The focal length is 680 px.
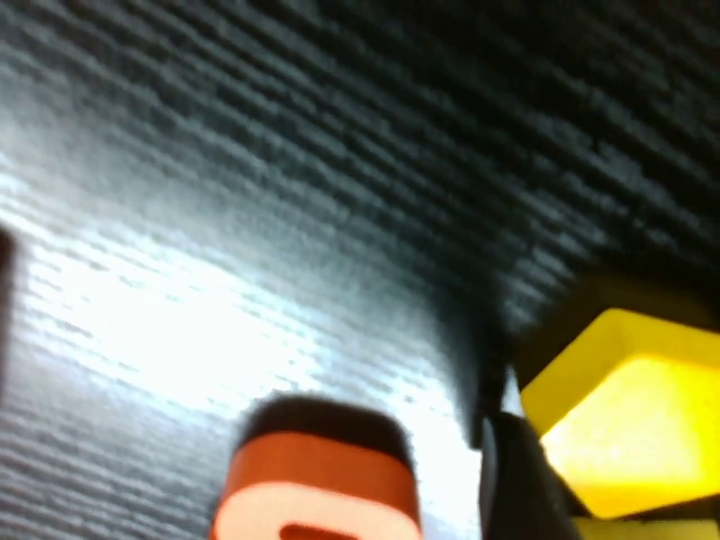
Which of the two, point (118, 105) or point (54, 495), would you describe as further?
point (54, 495)

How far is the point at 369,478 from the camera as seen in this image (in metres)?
0.127

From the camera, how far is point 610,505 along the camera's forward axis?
4.93 inches

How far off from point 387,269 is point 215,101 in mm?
37

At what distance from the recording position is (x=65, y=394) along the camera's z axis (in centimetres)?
12.2

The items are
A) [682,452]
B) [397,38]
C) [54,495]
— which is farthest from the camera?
[54,495]

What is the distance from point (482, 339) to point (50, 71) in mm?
78

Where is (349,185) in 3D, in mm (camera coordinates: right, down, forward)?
(0, -14, 101)

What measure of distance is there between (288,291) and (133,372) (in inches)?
1.28

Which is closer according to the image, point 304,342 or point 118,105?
point 118,105

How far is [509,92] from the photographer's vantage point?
0.094m

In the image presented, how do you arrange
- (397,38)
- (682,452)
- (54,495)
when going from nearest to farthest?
(397,38) < (682,452) < (54,495)

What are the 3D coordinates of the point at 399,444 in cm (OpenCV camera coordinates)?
(0.9, 3.2, 13.1)

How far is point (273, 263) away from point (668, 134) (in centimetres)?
6.1

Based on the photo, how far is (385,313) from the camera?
0.113 m

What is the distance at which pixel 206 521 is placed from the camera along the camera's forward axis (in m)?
0.143

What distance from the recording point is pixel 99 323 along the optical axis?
0.114m

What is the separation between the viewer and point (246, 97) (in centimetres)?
9.4

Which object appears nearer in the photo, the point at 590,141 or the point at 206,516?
the point at 590,141

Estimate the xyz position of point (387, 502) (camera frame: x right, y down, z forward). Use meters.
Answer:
(0.007, 0.041, 0.126)

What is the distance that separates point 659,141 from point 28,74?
0.088 m

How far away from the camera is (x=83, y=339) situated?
116 mm
